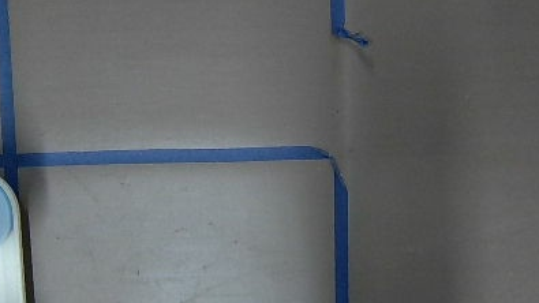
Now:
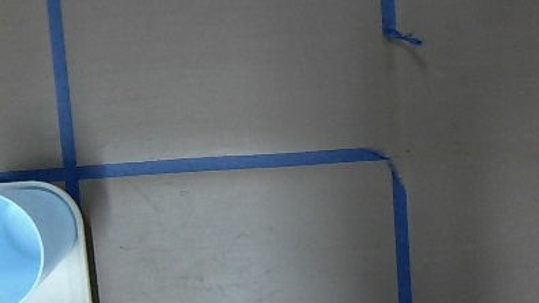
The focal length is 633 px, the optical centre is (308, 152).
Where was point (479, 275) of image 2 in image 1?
[418, 277]
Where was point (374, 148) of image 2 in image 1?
[318, 146]
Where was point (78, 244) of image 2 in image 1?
[14, 233]
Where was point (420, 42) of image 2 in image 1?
[367, 43]
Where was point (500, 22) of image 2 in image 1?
[447, 26]
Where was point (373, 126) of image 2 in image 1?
[317, 124]
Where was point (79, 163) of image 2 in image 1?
[19, 150]
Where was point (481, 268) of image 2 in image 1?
[419, 270]
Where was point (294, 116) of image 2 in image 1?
[238, 111]
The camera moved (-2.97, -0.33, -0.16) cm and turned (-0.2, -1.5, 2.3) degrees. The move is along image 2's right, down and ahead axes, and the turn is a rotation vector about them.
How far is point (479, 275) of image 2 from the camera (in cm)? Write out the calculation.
Match in image 1: (418, 277)
Lens distortion: small
Without the rotation = (418, 277) rotated by (0.2, 1.5, -2.3) degrees = (440, 270)
Disparity in x = 440 - 479 = -39 px
Pixels from centre = 440 - 308 = 132 px
Depth = (focal length * move right - pixels from centre * move ahead) / disparity = (633 * (-2.97) - 132 * (-0.16)) / (-39) = (-1880.01 - (-21.12)) / (-39) = -1858.89 / (-39) = 47.7 cm
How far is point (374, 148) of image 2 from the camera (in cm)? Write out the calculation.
Match in image 1: (318, 146)
Lens distortion: small
Without the rotation = (318, 146) rotated by (0.2, 1.5, -2.3) degrees = (334, 143)
Disparity in x = 334 - 374 = -40 px
Pixels from centre = 334 - 308 = 26 px
Depth = (focal length * move right - pixels from centre * move ahead) / disparity = (633 * (-2.97) - 26 * (-0.16)) / (-40) = (-1880.01 - (-4.16)) / (-40) = -1875.85 / (-40) = 46.9 cm
